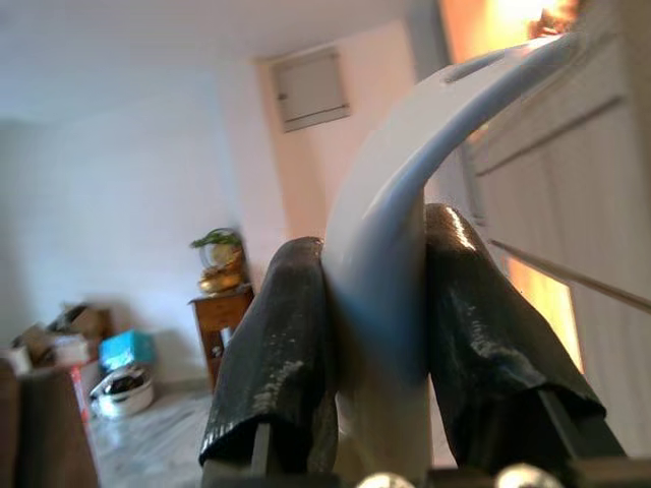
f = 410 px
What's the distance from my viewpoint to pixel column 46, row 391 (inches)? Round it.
Along the camera's viewing axis, pixel column 46, row 391 is 33 in out.
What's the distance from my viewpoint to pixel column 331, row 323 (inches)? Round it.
Along the camera's viewing axis, pixel column 331, row 323 is 3 in out.
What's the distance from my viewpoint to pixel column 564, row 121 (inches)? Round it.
Along the camera's viewing axis, pixel column 564, row 121 is 34 in out.
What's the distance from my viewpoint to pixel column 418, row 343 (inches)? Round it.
Along the camera's viewing axis, pixel column 418, row 343 is 3 in out.
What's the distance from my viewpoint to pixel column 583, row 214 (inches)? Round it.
Along the camera's viewing axis, pixel column 583, row 214 is 33 in out.
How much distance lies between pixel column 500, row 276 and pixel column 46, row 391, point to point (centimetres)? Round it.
A string stretched from pixel column 500, row 276 to pixel column 46, row 391 would measure 101 cm.
